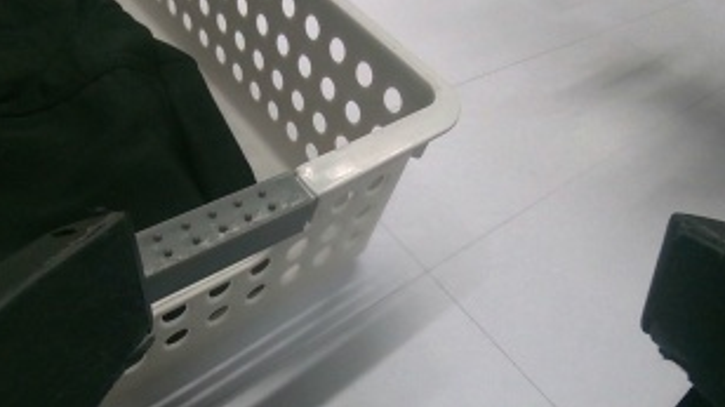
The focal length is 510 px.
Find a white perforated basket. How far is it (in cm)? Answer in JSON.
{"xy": [377, 107], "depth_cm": 17.4}
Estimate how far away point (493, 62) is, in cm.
33.4
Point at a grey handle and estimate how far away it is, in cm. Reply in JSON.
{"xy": [227, 231], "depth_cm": 10.7}
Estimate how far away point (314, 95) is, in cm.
19.6
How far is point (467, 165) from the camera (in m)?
0.268
